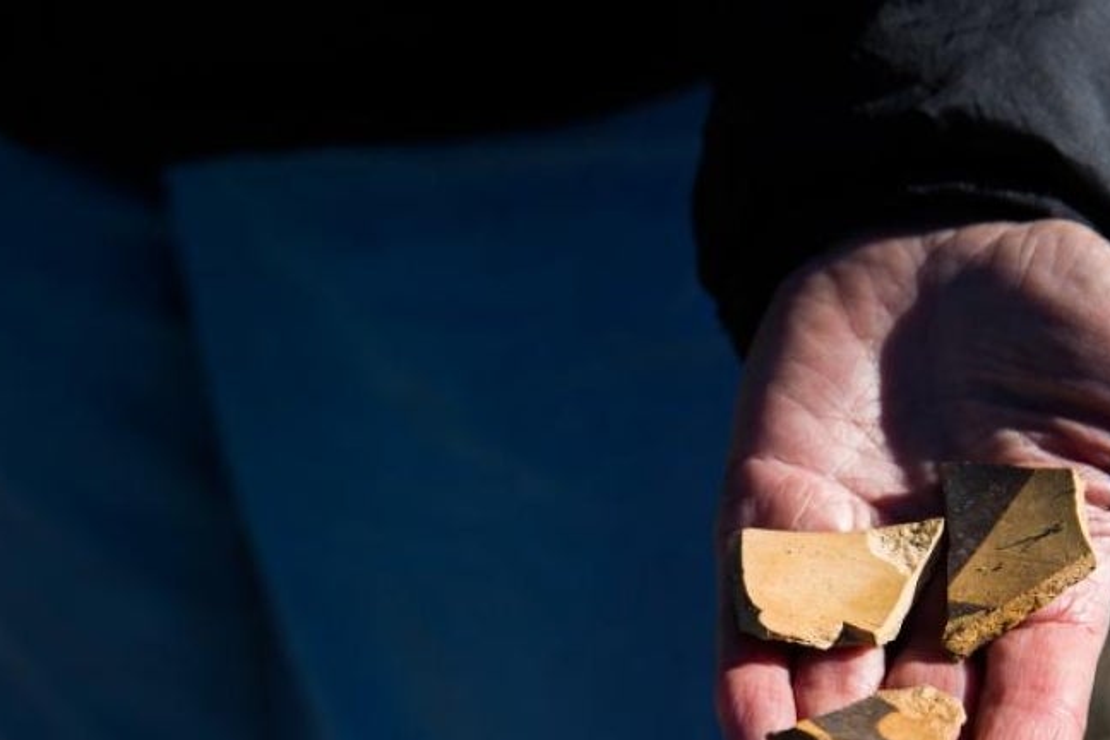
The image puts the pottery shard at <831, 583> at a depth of 80.3 centimetres.
